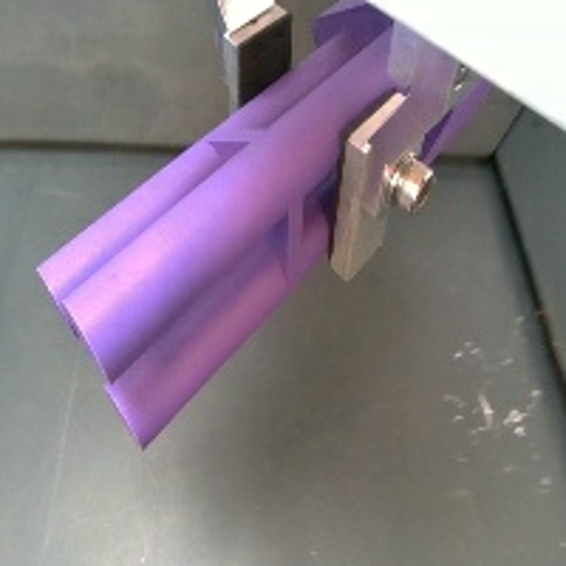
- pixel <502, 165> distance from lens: 28.8 cm.
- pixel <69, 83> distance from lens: 27.3 cm.
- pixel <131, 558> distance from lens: 18.6 cm.
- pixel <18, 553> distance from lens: 18.4 cm.
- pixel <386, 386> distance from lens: 22.8 cm.
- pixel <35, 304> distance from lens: 23.6 cm.
